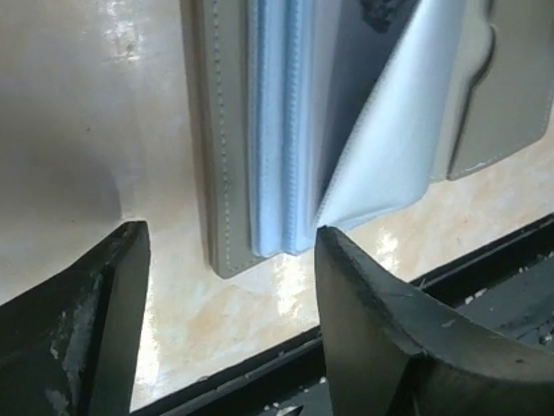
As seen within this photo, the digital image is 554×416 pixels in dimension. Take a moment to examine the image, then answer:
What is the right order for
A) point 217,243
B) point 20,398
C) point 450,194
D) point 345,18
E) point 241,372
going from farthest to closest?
point 450,194
point 241,372
point 217,243
point 345,18
point 20,398

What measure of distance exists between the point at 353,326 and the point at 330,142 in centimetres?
7.7

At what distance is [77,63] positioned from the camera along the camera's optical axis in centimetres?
12.2

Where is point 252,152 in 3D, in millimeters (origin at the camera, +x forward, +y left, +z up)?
(162, 7, 16)

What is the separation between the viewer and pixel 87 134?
13.2 cm

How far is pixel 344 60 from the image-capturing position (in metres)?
0.156

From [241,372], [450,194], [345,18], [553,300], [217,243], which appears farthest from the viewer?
[553,300]

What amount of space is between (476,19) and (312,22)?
0.247 ft

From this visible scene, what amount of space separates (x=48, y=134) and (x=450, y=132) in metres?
0.146

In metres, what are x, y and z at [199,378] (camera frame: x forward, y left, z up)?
(0.210, 0.028, -0.061)

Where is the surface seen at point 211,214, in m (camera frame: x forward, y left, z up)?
(0.170, 0.020, -0.002)

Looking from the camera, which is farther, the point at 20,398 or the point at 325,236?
the point at 325,236

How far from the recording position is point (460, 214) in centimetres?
26.4

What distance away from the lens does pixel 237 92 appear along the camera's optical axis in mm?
153

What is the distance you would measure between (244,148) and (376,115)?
0.130 ft

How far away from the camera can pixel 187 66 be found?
139 millimetres

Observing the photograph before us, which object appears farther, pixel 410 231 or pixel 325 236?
pixel 410 231

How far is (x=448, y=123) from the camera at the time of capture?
21.1cm

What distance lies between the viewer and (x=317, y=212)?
0.178 meters

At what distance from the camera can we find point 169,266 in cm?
17.1

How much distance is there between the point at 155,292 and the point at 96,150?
5.5 cm

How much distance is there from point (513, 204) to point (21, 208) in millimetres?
238

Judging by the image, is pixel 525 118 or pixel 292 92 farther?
pixel 525 118
